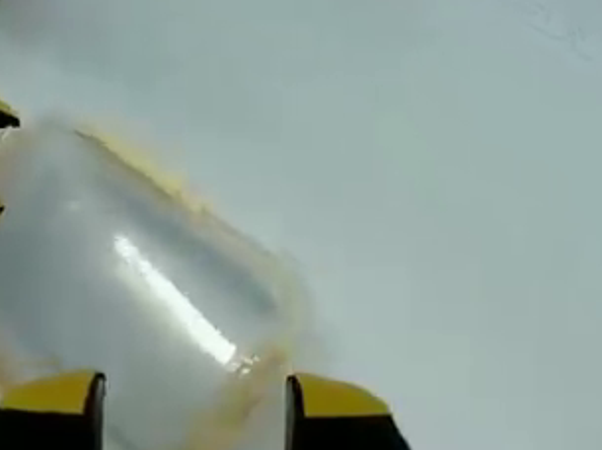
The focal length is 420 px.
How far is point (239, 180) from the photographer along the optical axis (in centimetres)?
24.5

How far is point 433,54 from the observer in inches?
11.45

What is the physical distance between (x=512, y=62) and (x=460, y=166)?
0.405 ft

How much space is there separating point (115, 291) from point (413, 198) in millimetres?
173

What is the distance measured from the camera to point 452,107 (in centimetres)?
26.8

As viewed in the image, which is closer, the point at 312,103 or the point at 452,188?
the point at 452,188

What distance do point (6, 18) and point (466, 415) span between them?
0.56 meters

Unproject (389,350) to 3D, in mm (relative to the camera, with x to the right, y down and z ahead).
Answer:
(47, 63, 203)

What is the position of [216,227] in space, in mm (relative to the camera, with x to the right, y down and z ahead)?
(-45, 2, 219)

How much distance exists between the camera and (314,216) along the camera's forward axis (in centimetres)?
23.5

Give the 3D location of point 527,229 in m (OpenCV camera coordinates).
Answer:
(0.141, 0.007, 0.229)

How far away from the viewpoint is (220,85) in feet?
0.92

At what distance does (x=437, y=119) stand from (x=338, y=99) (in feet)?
0.23

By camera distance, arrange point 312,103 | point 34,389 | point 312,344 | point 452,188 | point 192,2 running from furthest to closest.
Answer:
point 192,2
point 312,103
point 452,188
point 312,344
point 34,389

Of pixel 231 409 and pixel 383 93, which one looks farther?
pixel 383 93

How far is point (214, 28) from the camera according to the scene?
308 mm

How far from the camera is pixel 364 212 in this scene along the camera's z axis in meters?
0.24

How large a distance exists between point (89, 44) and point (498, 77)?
347 mm

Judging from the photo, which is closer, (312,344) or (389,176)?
(312,344)

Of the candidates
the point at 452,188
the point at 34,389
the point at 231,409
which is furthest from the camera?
the point at 452,188

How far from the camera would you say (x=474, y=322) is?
0.682ft

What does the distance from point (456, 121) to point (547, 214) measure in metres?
0.09

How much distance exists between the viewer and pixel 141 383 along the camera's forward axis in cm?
18.1
